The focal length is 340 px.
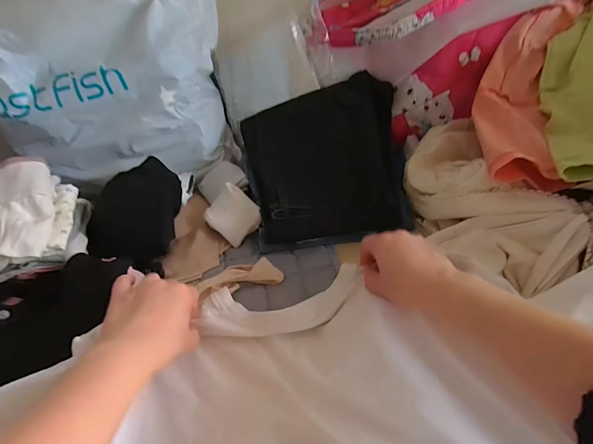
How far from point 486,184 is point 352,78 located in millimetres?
301

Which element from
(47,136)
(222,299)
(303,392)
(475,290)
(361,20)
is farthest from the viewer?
(361,20)

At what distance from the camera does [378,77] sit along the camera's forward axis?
58.5cm

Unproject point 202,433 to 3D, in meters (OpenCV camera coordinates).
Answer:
(-0.085, 0.192, 0.306)

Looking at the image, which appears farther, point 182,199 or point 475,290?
point 182,199

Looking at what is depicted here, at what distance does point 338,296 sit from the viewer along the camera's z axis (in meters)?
0.396

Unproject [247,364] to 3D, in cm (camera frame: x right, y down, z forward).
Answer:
(-5.1, 15.0, 35.4)

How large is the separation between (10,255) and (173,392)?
0.250m

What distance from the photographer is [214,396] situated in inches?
13.02

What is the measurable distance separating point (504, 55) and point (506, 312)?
440 millimetres

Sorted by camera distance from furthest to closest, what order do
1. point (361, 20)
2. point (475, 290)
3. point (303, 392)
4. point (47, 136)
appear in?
1. point (361, 20)
2. point (47, 136)
3. point (303, 392)
4. point (475, 290)

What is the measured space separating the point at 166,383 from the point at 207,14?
1.824 ft

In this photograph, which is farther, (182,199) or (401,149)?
(401,149)

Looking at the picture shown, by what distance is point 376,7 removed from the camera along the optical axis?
0.649 m

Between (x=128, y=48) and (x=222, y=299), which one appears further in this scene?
(x=128, y=48)

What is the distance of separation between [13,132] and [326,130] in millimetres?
477

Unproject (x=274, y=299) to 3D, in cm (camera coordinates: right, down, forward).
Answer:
(-2.8, 9.7, 42.2)

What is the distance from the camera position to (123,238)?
482mm

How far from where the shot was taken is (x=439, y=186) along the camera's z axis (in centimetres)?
47.4

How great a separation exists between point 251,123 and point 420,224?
1.076 ft

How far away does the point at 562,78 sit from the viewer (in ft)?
1.583

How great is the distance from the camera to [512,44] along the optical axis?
508mm

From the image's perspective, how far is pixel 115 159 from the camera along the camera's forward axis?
54.3 cm
